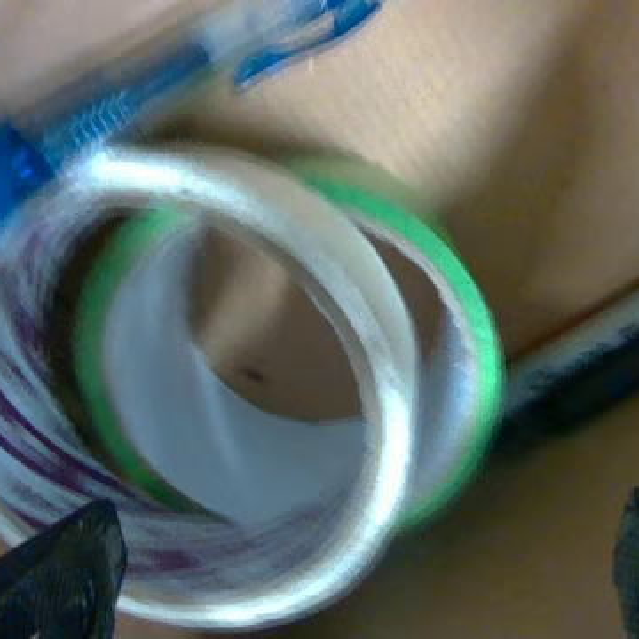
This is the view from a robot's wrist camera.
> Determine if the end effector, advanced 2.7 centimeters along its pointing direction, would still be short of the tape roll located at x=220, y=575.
No.
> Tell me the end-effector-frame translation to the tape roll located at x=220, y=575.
Left 3.1 centimeters, down 2.7 centimeters and forward 1.4 centimeters.
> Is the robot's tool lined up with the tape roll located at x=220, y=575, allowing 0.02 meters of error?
No.
